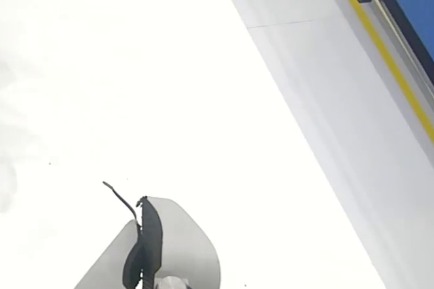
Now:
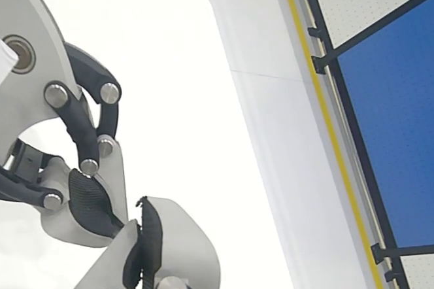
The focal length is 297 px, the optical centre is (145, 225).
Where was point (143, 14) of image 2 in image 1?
out of view
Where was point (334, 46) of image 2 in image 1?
out of view
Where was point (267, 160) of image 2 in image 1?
[316, 114]
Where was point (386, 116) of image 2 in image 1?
out of view
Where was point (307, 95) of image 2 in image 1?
[353, 31]
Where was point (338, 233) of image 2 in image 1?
[422, 179]
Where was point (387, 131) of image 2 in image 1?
out of view
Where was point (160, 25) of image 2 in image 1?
out of view
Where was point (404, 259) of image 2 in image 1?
out of view
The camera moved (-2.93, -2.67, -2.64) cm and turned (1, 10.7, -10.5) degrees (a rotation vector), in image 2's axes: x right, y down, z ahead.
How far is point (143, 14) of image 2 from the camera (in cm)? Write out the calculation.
In image 1: out of view, so can't triangulate
Depth by eye ~ 45.9 cm
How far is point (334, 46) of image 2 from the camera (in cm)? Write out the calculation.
In image 1: out of view, so can't triangulate
Depth by eye ~ 203.7 cm
